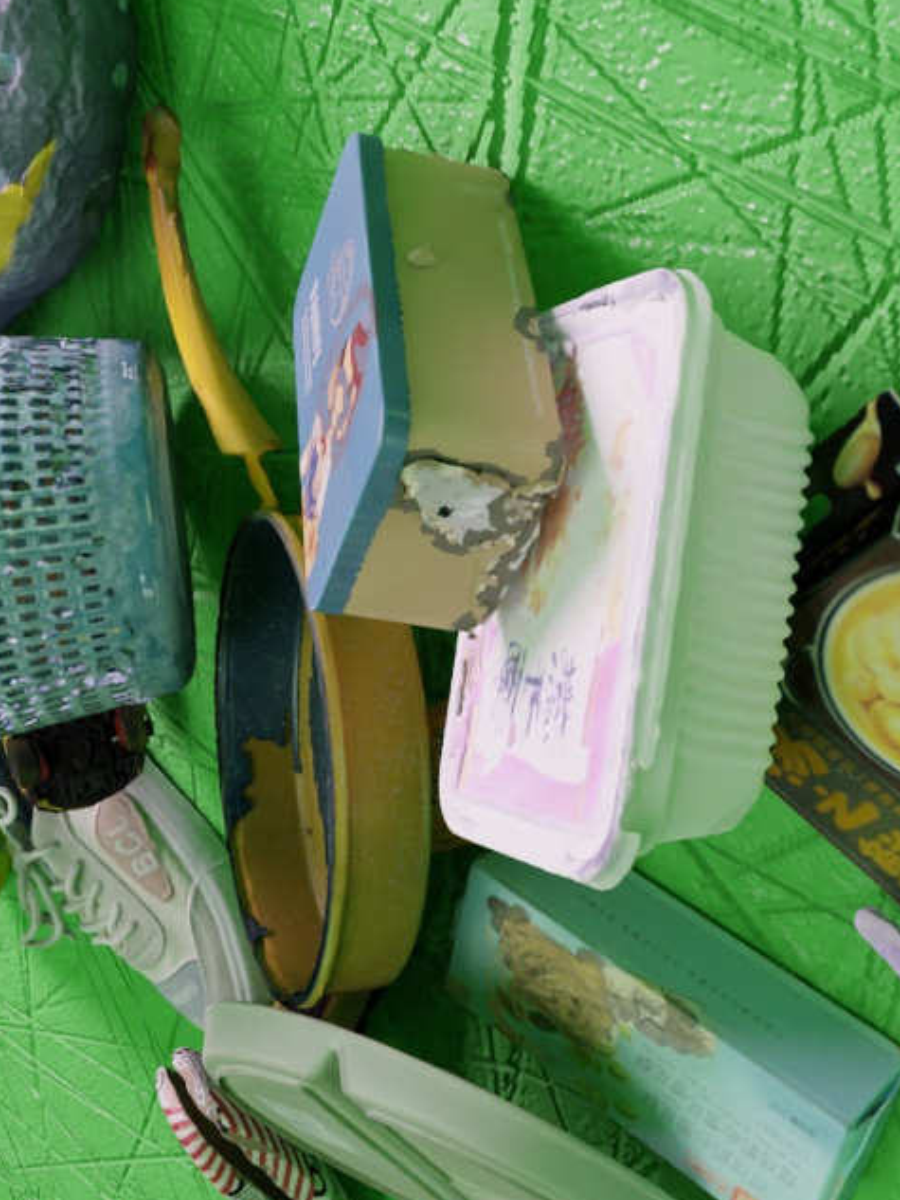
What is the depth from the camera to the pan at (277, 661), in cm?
69.2
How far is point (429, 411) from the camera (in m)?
0.55
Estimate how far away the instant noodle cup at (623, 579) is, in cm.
53.1
